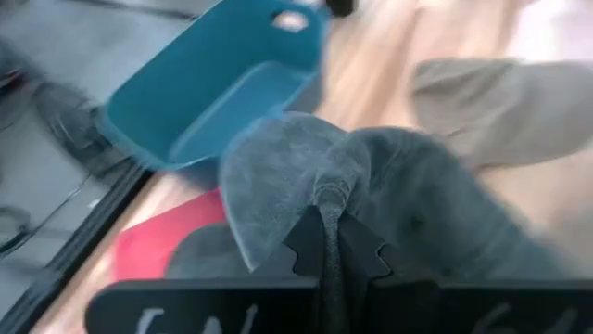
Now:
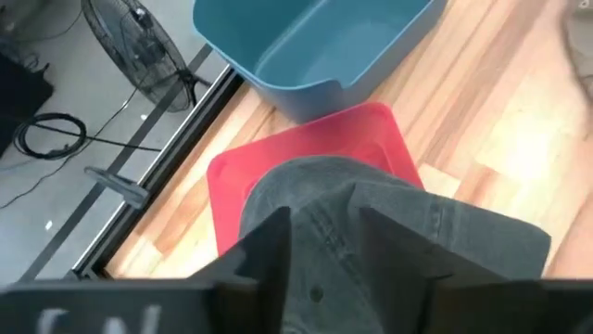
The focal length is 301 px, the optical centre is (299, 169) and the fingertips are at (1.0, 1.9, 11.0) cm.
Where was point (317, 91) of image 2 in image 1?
[208, 166]
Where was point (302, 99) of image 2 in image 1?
[202, 173]
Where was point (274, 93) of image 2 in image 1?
[180, 170]
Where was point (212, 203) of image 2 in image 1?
[119, 275]
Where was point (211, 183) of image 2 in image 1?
[119, 257]
